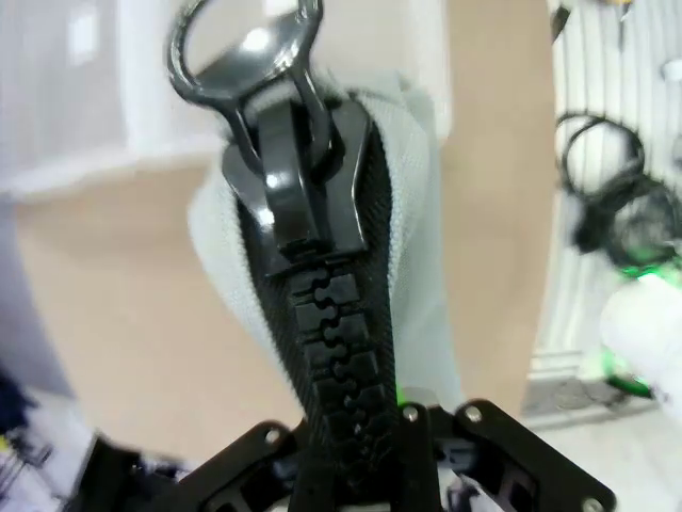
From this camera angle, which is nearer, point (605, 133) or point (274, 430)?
point (274, 430)

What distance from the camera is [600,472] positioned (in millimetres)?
1208

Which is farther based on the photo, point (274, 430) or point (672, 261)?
point (672, 261)

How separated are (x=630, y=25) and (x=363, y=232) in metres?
0.55

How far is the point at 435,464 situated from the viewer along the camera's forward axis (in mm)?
83

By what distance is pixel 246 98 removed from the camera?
3.28 inches

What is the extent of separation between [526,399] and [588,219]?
1.30 metres

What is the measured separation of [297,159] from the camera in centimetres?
7.8

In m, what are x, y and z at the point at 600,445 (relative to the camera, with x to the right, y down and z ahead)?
(1.146, 0.815, 1.319)

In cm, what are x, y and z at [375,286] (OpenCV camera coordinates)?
(0.7, 0.5, 8.5)

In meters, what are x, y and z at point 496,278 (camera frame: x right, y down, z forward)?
(0.142, 0.015, 0.341)

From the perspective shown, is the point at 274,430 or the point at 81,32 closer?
the point at 274,430

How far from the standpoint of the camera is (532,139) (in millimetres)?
292

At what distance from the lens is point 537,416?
58.52 inches

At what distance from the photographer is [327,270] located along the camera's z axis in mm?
82

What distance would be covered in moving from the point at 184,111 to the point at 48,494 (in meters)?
4.03

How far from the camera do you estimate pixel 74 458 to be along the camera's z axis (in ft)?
6.57

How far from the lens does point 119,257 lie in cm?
35.9

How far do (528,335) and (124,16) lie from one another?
0.50 metres

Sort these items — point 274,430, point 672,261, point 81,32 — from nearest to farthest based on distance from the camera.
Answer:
point 274,430
point 81,32
point 672,261

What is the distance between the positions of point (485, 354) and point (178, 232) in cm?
32.8

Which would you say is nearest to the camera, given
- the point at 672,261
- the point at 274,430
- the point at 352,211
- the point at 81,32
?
the point at 352,211

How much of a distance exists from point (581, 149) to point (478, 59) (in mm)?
238
